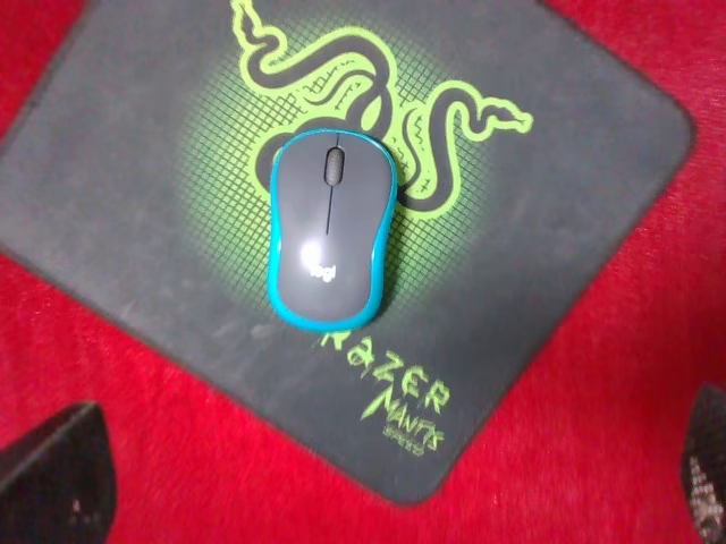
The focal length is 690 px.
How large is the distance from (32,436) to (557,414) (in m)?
0.292

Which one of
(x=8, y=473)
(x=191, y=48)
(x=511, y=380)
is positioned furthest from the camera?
(x=511, y=380)

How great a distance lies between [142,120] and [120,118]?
1.0cm

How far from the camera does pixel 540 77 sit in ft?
1.083

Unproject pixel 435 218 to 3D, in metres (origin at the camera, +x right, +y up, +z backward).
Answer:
(0.032, 0.028, -0.338)

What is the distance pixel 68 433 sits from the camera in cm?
10.6

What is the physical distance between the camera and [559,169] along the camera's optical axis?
33.6 centimetres

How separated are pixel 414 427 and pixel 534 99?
0.173 m

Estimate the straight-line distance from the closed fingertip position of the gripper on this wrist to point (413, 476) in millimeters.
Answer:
242

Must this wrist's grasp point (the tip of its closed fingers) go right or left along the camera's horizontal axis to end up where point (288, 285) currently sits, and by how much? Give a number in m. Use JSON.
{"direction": "left", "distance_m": 0.040}

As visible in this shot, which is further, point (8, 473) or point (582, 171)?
point (582, 171)

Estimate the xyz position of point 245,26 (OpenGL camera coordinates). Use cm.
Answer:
(-5.9, 11.7, -32.6)

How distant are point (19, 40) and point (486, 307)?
10.17 inches

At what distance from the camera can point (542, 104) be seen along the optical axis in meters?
0.332

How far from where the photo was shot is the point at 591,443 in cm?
35.6

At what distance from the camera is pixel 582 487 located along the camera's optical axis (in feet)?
1.178

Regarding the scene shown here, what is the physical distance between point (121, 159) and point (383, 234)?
0.132 m

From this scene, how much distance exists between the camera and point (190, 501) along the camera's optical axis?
1.172 ft

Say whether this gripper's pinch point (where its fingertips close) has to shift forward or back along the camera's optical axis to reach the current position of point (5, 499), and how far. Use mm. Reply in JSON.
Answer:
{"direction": "back", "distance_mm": 34}

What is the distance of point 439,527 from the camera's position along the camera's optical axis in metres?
0.360

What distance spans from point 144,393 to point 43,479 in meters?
0.263

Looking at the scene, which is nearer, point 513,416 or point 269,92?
point 269,92

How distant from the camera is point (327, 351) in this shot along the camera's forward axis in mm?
346

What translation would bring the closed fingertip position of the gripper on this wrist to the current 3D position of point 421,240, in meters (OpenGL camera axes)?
(0.022, 0.047, -0.216)

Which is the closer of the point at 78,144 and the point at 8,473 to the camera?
the point at 8,473

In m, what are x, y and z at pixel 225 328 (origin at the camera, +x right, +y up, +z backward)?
(-0.072, -0.026, -0.344)

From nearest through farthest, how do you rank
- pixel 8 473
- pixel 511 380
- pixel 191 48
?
pixel 8 473, pixel 191 48, pixel 511 380
